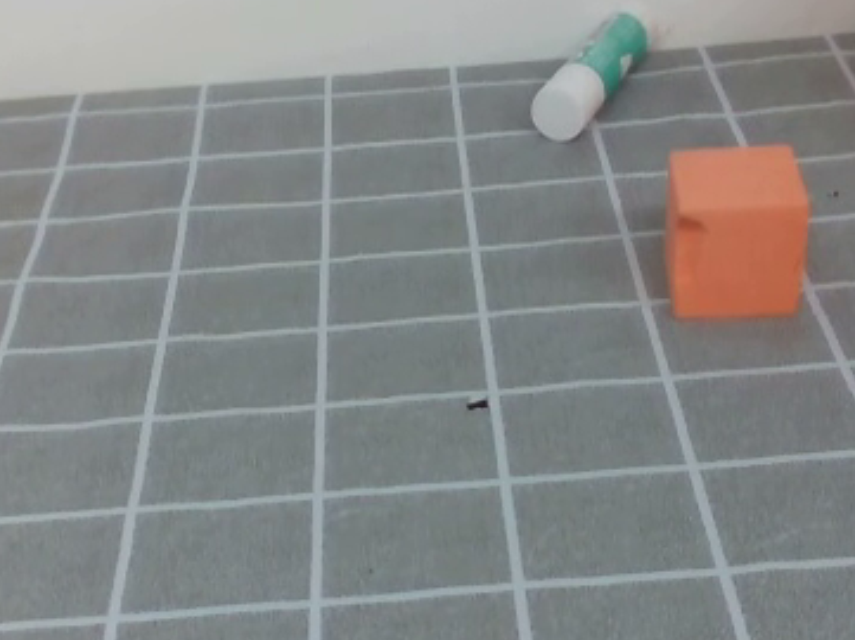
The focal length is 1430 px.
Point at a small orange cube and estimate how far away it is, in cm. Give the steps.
Location: (735, 226)
Edge pixels: (737, 150), (737, 316)
Size in pixels = 316 − 150 = 166 px
Physical size ≈ 4.9 cm
Distance from the camera = focal length × physical size ÷ size in pixels = 1430 × 4.9 ÷ 166 = 42.2 cm
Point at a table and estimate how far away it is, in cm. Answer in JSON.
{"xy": [382, 631], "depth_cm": 34.0}
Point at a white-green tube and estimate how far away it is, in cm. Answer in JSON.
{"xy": [588, 74], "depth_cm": 53.4}
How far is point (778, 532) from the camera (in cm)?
35.7
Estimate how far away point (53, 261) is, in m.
0.492
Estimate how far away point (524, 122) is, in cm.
54.8
